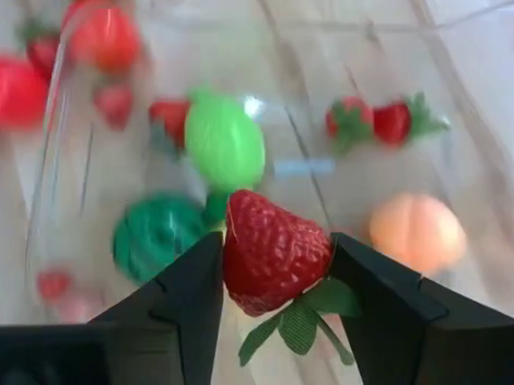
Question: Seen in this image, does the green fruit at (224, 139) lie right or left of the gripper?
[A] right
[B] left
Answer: B

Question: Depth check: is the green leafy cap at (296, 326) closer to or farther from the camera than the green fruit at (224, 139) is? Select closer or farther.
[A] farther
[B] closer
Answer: B

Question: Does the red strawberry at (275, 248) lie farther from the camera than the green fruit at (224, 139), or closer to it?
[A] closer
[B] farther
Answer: A

